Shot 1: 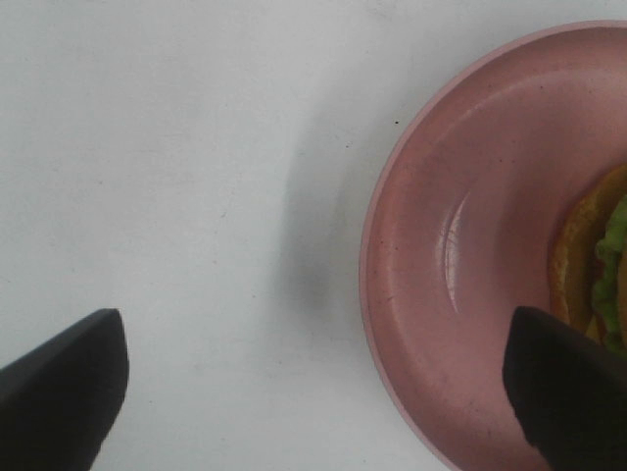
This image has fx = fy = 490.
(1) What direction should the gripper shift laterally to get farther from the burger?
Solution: Left
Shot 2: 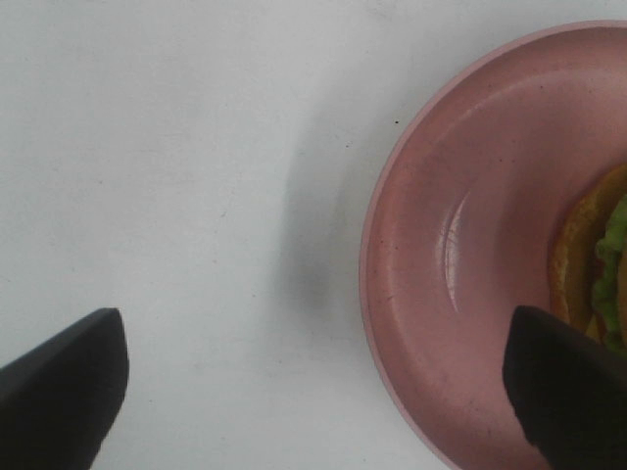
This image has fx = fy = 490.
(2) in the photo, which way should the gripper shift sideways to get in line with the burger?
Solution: Right
